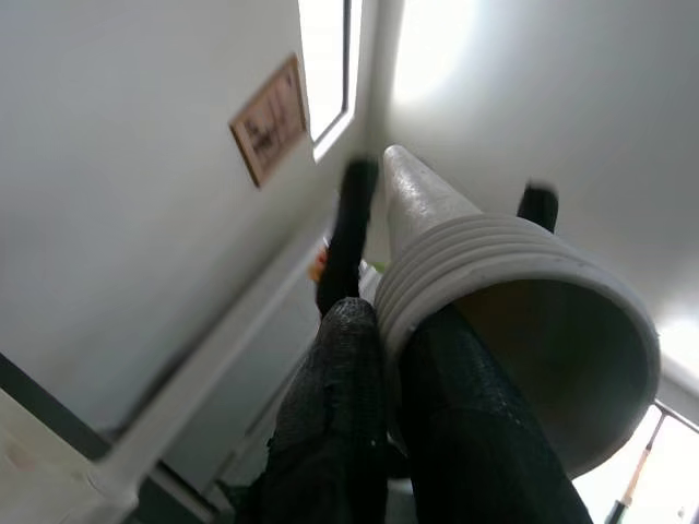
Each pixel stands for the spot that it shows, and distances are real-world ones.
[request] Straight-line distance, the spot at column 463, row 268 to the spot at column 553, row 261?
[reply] The straight-line distance between the spot at column 463, row 268 and the spot at column 553, row 261 is 0.5 inches.
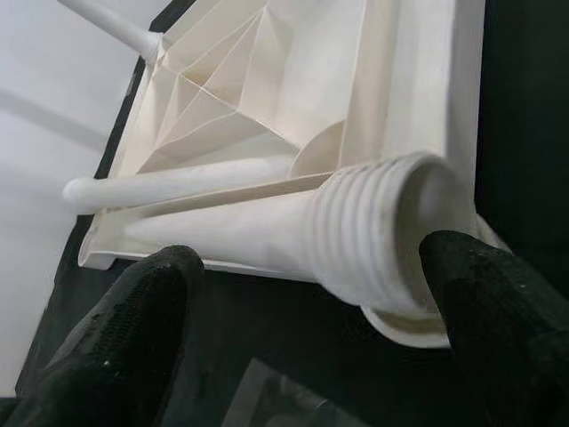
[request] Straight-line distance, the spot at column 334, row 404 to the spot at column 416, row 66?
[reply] The straight-line distance between the spot at column 334, row 404 and the spot at column 416, row 66 is 6.7 inches.
